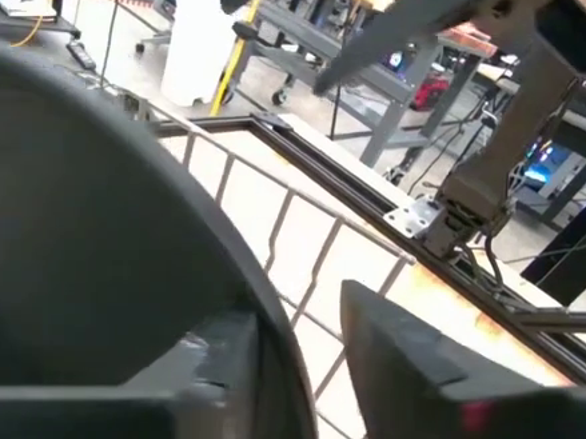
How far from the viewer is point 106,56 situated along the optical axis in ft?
8.907

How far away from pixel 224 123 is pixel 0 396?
0.707 m

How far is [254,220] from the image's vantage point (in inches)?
21.36

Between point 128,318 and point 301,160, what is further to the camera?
point 301,160

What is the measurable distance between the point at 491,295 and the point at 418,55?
180.1 centimetres

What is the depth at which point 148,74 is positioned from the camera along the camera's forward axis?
2883mm

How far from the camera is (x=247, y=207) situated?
0.560 m

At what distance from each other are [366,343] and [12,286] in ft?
0.434

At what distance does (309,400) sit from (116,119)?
7.3cm

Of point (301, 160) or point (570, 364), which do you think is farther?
point (301, 160)

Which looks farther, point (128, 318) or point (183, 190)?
point (128, 318)

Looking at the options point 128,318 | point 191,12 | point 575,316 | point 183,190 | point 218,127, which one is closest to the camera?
point 183,190

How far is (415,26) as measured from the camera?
0.134m

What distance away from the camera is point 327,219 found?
616 millimetres

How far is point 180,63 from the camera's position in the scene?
262.5cm

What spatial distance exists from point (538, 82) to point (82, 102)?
1.572 ft

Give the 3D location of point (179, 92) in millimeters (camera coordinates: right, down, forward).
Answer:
(-727, -808, 2724)

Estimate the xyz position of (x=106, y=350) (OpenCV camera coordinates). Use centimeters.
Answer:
(-6.5, 4.5, 14.4)

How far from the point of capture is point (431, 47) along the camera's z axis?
83.06 inches

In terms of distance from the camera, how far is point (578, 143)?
954mm

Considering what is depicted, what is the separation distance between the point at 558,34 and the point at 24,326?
227 mm

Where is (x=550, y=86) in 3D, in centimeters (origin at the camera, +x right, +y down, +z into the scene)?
(25.3, -13.2, 44.7)

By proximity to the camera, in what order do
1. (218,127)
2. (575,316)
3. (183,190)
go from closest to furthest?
(183,190) < (575,316) < (218,127)
